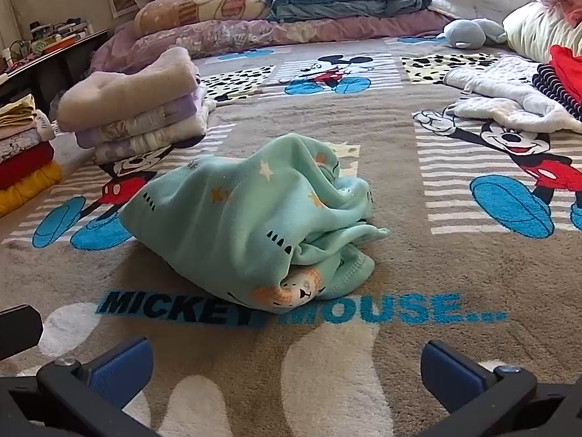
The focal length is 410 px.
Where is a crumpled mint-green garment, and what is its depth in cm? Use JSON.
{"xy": [254, 225], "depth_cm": 28.2}
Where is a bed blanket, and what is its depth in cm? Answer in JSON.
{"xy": [403, 369], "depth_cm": 27.0}
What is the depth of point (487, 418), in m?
0.066
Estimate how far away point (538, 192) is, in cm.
40.1
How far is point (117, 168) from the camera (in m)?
0.644
